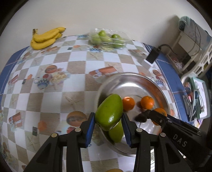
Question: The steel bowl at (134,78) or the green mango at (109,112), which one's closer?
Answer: the green mango

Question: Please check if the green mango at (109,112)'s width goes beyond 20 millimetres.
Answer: yes

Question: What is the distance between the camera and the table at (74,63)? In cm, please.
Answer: approximately 25.9 centimetres

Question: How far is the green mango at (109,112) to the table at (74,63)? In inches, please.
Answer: approximately 9.3 inches

